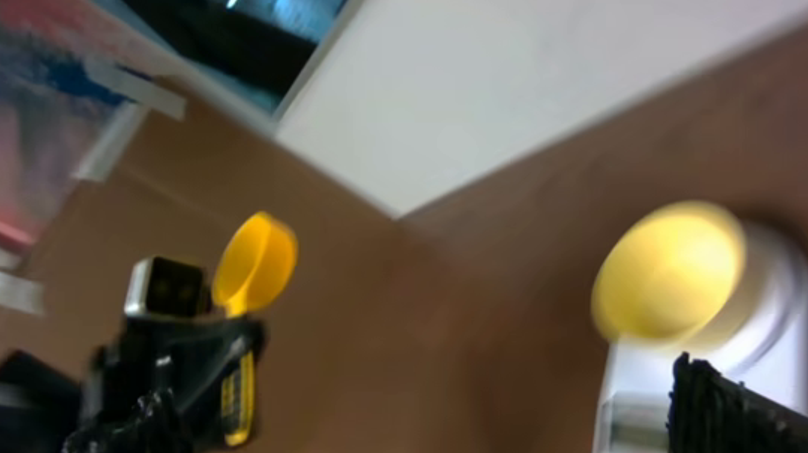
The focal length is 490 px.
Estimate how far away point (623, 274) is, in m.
0.43
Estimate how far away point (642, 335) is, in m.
0.38
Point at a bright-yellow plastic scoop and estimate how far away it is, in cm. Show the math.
Pixel: (259, 256)
Endpoints: (226, 311), (284, 224)
Apparent size = sqrt((284 - 226)^2 + (311 - 224)^2) = 105 px
Actual size: about 6.8 cm
Distance = focal length * actual size / apparent size = 490 * 6.8 / 105 = 31.7 cm
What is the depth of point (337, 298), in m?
1.08
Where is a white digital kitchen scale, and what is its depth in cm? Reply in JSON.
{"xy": [765, 358], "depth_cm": 34.0}
